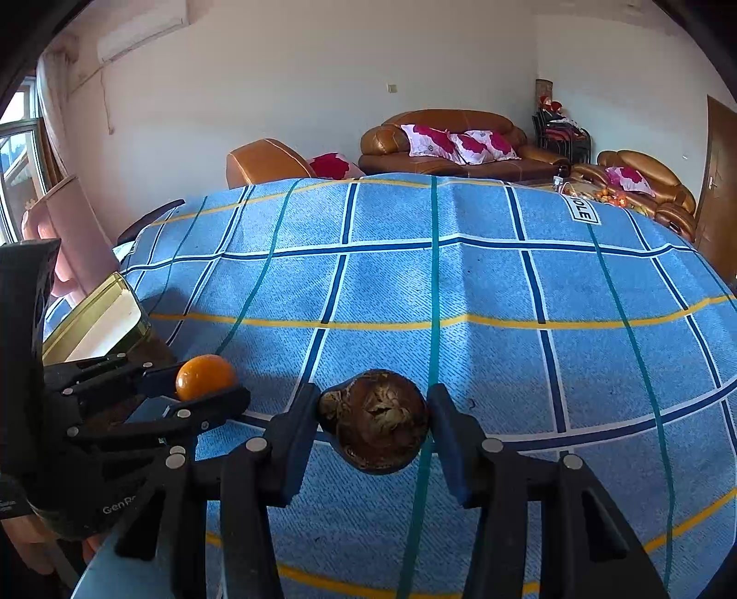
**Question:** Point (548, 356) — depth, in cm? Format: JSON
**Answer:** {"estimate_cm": 15.3}

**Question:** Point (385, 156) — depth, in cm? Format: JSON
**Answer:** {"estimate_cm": 204.7}

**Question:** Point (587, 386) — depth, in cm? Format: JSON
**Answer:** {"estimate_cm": 13.2}

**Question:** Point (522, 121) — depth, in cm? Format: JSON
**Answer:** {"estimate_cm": 269.4}

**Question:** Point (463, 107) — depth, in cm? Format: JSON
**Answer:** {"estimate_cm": 236.7}

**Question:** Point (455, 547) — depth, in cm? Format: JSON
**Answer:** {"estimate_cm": 8.8}

